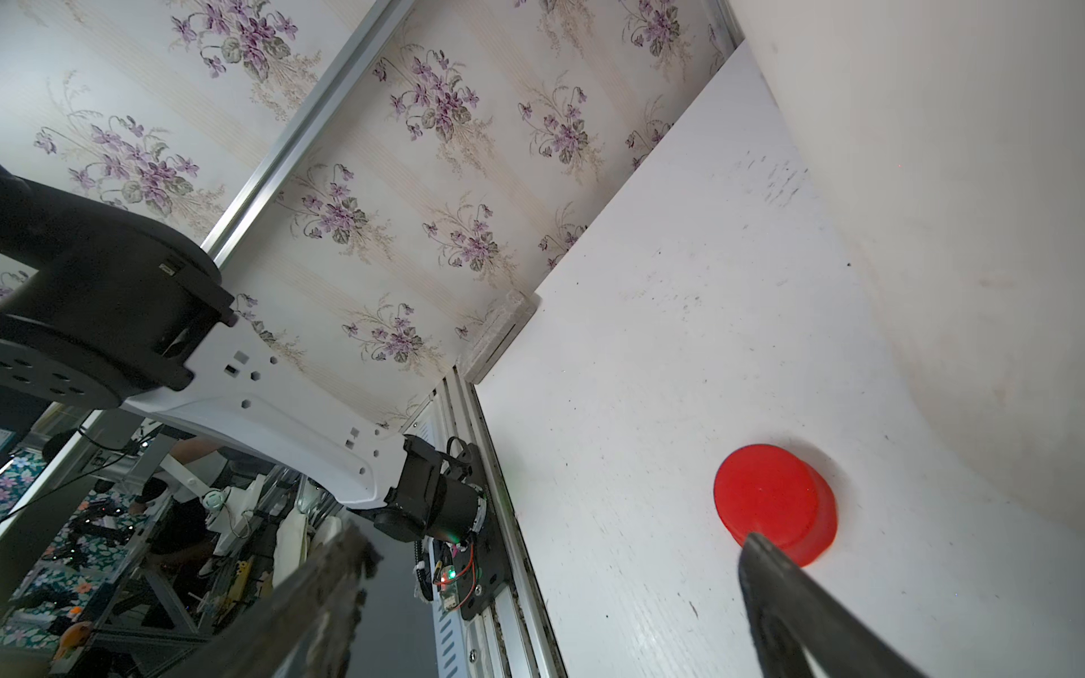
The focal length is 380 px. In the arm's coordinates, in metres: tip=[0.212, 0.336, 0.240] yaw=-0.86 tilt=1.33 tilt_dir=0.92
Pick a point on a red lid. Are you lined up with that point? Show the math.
Red lid: at (774, 498)
Going straight down, the gripper lands at: (811, 664)
Offset right in the image: about 0.020 m, after correcting for the viewing angle (in raw pixels, the point is left of the landing spot)
Offset up in the image: about 0.075 m
Image right, in the arm's axes = (cos(yaw), sin(yaw)) = (cos(-0.86), sin(-0.86)) = (0.652, -0.758)
Image up, in the arm's axes = (-sin(yaw), cos(yaw)) = (0.758, 0.652)
Move = offset right * image right + offset up * image up = 0.020 * (0.652, -0.758) + 0.075 * (0.758, 0.652) = (0.070, 0.034) m
Target = tip + move = (0.212, 0.336) + (0.070, 0.034) = (0.282, 0.370) m
Length of the move = sqrt(0.070^2 + 0.034^2) = 0.078 m
Lined up (within 0.02 m)? 0.078 >= 0.02, so no
